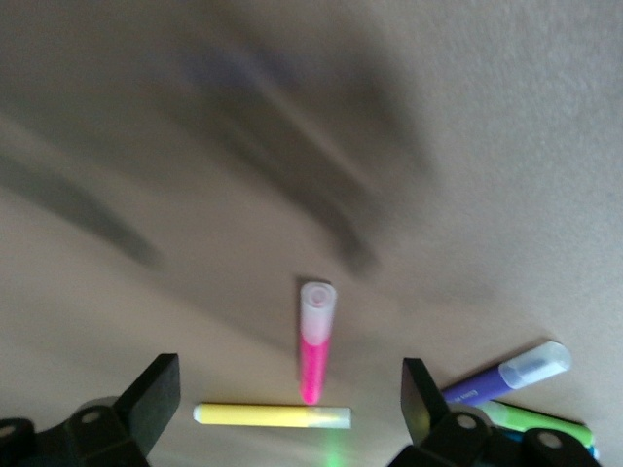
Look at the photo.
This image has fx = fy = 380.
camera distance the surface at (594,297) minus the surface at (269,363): -7.7 cm
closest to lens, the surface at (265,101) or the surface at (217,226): The surface at (265,101)
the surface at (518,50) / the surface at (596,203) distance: 6.5 cm
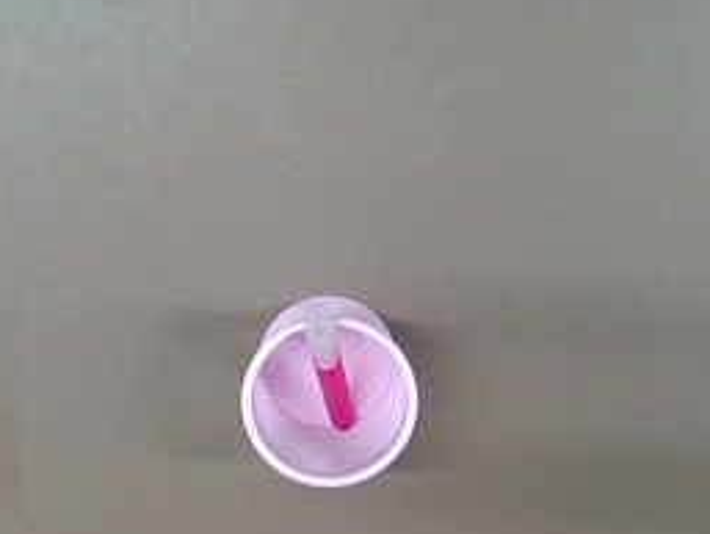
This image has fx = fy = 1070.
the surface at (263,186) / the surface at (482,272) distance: 13.7 cm
